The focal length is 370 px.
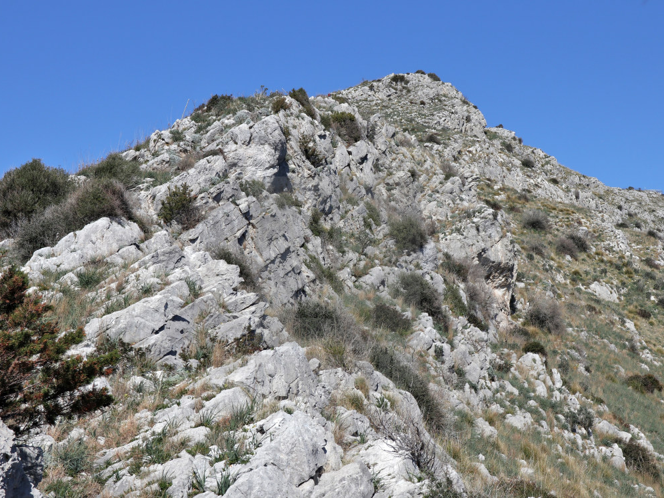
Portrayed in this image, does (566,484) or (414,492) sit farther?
(566,484)

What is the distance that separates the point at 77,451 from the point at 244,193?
1029 centimetres

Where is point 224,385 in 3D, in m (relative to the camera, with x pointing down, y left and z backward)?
(2.54, 2.01, -6.95)

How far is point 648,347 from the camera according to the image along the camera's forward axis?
25.4 metres

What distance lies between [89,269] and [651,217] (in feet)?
216

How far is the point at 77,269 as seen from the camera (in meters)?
9.94

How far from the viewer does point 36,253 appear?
10.5m

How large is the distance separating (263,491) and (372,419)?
310 cm

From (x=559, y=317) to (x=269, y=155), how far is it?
65.1ft

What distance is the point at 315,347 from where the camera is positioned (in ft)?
30.6

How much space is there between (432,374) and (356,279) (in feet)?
17.8

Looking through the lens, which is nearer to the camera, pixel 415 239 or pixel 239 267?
pixel 239 267

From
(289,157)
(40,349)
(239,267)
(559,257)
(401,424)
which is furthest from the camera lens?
(559,257)

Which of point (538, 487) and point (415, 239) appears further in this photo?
point (415, 239)

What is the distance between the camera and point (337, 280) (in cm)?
1545

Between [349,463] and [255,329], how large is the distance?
4.01 metres

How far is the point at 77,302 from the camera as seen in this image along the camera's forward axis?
8.74m

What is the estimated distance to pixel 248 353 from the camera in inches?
328

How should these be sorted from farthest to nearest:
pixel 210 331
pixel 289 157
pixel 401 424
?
pixel 289 157 > pixel 210 331 > pixel 401 424

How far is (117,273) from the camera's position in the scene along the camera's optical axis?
1004 centimetres

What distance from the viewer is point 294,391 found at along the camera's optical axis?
7.16 meters

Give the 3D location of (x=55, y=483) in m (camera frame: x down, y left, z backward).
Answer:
(2.82, 3.33, -4.51)

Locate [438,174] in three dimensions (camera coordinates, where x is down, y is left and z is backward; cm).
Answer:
(-538, -767, -2653)
